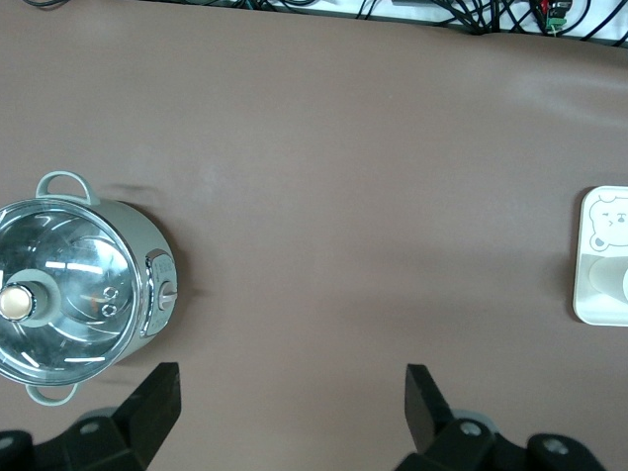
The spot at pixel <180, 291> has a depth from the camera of 24.3 inches.
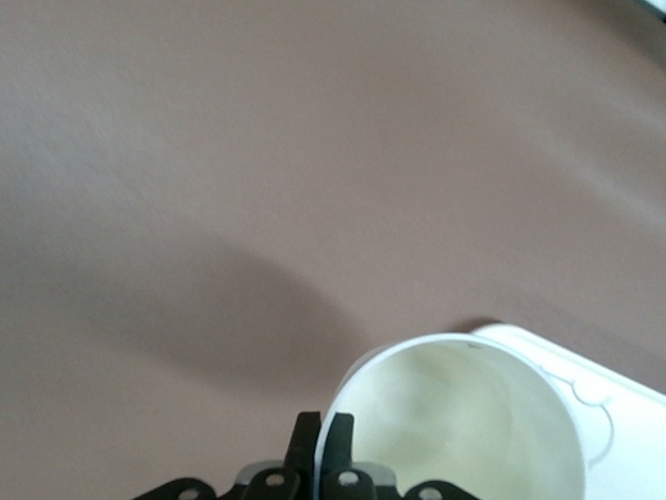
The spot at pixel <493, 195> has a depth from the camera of 11.6 inches.
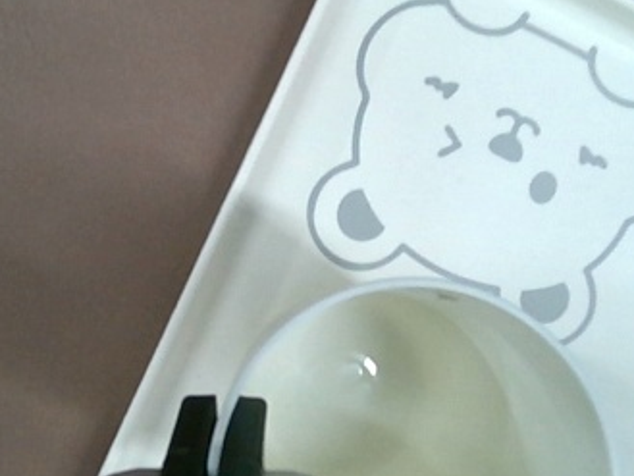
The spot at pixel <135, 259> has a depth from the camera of 8.4 inches.
